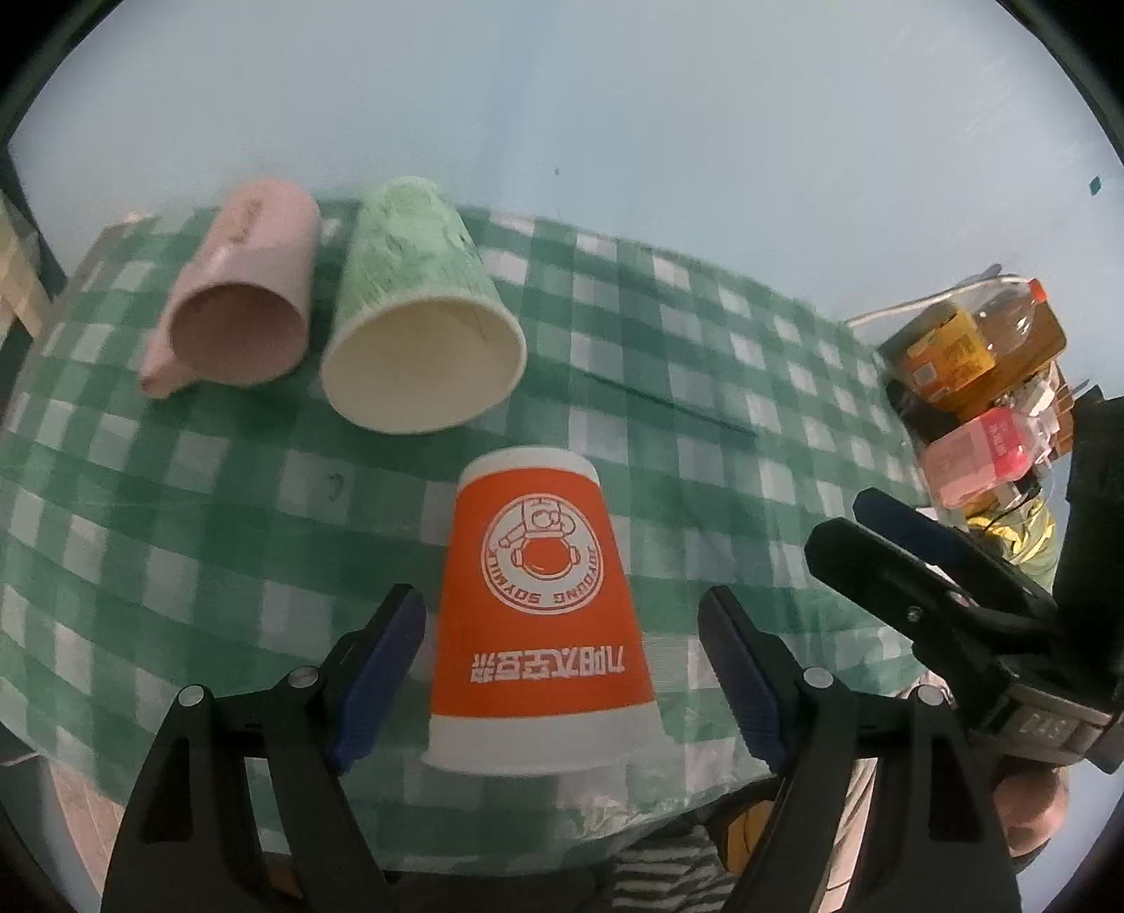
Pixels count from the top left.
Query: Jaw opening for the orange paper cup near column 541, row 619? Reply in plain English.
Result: Something like 2.5 inches.
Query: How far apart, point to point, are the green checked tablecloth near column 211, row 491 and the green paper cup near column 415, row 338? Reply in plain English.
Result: Somewhere around 4.9 inches.
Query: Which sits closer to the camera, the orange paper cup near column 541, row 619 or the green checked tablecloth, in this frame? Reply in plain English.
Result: The orange paper cup is closer.
